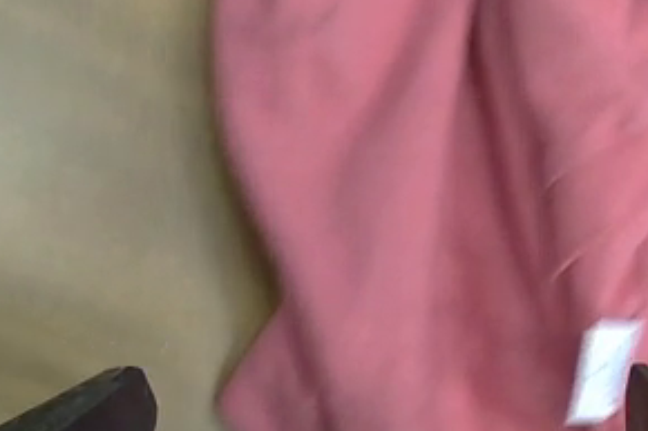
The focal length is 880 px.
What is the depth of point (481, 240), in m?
0.248
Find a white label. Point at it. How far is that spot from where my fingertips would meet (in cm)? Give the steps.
Where the fingertips would meet: at (387, 384), depth: about 14.9 cm
White label: at (604, 369), depth: about 22.5 cm
Ahead = object depth - fingertip depth = 22.5 - 14.9 = 7.6 cm
Right of the fingertips: about 5.3 cm
Down from the fingertips: about 0.4 cm
Total distance = sqrt(ahead^2 + right^2 + down^2) = sqrt(7.6^2 + 5.3^2 + 0.4^2) = 9.3 cm
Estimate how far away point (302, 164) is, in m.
0.231
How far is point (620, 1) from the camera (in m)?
0.264
